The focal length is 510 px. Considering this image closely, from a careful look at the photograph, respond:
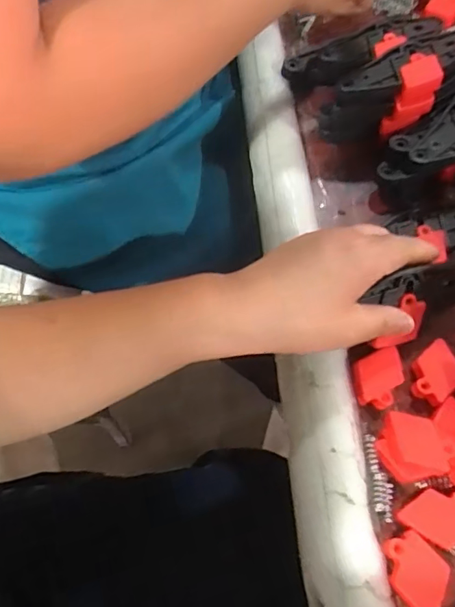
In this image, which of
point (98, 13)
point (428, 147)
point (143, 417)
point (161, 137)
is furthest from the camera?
point (143, 417)

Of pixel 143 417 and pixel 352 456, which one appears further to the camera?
pixel 143 417

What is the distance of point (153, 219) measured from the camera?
43.5 centimetres

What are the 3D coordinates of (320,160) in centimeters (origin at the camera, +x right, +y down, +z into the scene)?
(8.0, -12.4, 43.8)

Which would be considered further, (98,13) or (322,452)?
(322,452)

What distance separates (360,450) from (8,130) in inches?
10.70

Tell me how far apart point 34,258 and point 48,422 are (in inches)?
6.81

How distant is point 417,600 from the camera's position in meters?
0.287

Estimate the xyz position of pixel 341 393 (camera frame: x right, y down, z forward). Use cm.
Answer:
(7.3, 5.8, 33.2)

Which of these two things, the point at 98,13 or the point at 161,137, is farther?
the point at 161,137

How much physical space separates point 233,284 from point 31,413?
0.140 m

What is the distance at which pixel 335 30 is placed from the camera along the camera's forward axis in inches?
19.58

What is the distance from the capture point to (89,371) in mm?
293

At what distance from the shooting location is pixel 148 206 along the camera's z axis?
42.8 cm

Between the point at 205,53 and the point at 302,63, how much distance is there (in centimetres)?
17.5

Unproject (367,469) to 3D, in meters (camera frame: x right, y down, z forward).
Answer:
(0.086, 0.102, 0.320)

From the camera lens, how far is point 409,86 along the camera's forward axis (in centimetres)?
38.5

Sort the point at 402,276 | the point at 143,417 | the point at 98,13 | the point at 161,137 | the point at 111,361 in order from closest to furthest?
the point at 98,13 < the point at 111,361 < the point at 402,276 < the point at 161,137 < the point at 143,417

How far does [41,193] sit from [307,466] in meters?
0.274

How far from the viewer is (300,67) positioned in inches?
17.80

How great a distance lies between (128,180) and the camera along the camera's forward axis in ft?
1.345

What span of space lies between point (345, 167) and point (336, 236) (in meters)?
0.149

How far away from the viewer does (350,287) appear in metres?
0.293
